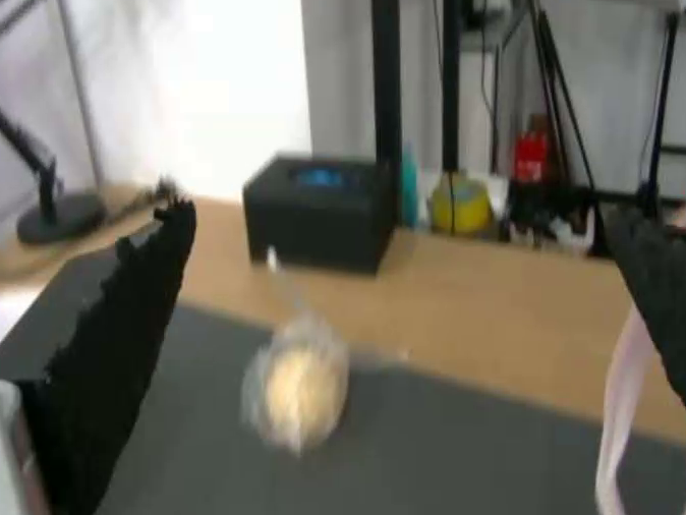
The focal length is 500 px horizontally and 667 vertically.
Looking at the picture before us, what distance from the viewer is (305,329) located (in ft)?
1.608

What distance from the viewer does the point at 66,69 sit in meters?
1.005

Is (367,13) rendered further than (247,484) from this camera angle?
Yes

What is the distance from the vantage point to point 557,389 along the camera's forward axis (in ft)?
1.748

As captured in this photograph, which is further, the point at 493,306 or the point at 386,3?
the point at 386,3

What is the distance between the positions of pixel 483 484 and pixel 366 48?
28.02 inches

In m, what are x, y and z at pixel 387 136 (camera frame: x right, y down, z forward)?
(0.083, -0.166, 0.910)

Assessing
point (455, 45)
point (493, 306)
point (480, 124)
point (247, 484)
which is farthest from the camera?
point (480, 124)

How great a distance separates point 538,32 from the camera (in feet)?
8.463

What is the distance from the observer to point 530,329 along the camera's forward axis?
0.612m

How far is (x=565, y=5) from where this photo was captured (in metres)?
2.655

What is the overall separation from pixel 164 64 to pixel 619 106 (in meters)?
2.603

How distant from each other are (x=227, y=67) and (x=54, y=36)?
1.276 feet

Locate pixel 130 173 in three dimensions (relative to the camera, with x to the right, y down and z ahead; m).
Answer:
(-0.444, -0.132, 1.058)

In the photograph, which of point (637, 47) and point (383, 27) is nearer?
point (383, 27)

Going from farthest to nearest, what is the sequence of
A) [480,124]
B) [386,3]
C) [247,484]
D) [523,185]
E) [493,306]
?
[523,185] → [480,124] → [386,3] → [493,306] → [247,484]

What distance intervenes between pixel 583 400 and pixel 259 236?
46.2cm

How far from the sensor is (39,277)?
777 mm

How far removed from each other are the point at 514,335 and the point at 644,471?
0.599ft

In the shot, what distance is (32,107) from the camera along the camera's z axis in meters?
1.033

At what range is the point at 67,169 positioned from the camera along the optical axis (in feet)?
3.557

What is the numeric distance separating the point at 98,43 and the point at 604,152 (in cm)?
271.2

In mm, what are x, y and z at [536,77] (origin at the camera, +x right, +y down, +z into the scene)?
(1133, -783, 2827)
